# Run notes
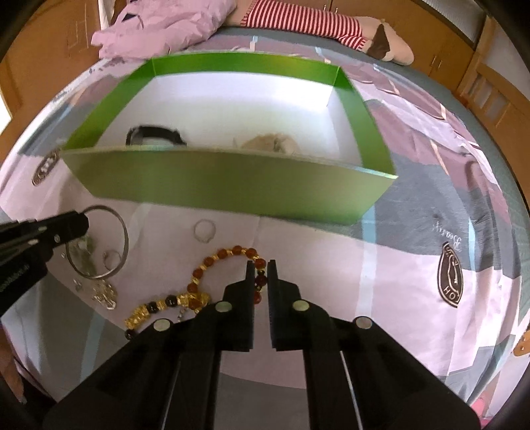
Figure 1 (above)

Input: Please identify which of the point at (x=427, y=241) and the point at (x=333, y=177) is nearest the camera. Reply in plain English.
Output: Looks like the point at (x=333, y=177).
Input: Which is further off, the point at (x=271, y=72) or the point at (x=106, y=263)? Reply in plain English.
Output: The point at (x=271, y=72) is the more distant one.
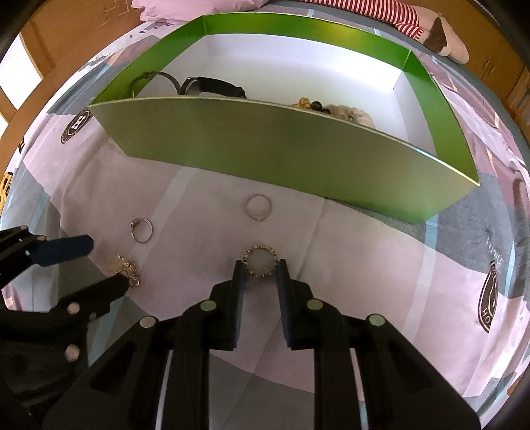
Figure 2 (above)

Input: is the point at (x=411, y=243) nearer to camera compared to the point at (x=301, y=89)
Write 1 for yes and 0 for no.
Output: 1
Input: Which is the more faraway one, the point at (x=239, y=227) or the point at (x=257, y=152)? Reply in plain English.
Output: I think the point at (x=239, y=227).
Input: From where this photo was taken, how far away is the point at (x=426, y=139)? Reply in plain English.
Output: It's about 5.1in away.
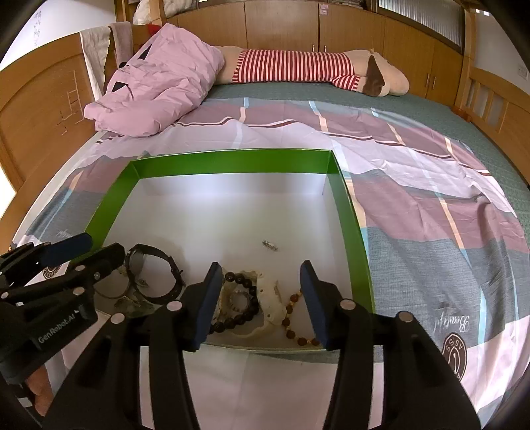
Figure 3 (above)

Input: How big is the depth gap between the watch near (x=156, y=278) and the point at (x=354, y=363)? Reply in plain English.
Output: Looks like 6.1in.
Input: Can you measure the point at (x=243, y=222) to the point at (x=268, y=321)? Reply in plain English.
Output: Looks like 5.2in.
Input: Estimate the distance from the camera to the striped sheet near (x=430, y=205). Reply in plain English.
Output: I'd estimate 9.8in.
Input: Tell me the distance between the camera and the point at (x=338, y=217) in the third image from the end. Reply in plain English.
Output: It's about 6.4in away.
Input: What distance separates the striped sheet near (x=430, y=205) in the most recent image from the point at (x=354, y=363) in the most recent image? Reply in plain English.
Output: 12.8in or so.
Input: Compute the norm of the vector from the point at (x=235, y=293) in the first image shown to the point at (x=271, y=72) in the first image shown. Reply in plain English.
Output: I'd say 10.6in.
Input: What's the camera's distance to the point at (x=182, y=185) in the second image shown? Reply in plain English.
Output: The depth is 5.8in.
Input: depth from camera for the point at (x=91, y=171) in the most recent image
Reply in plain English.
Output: Roughly 14.5in.
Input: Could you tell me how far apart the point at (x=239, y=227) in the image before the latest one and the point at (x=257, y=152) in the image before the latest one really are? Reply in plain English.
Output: Around 2.0in, point to point.
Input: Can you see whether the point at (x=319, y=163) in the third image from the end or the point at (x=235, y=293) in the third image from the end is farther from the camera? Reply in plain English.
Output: That would be the point at (x=319, y=163) in the third image from the end.
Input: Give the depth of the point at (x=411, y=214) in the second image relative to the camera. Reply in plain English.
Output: That's 4.8in.
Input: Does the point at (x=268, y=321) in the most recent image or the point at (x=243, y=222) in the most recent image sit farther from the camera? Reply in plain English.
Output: The point at (x=243, y=222) in the most recent image sits farther back.
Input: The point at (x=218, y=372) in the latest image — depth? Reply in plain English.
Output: The depth is 5.5in.
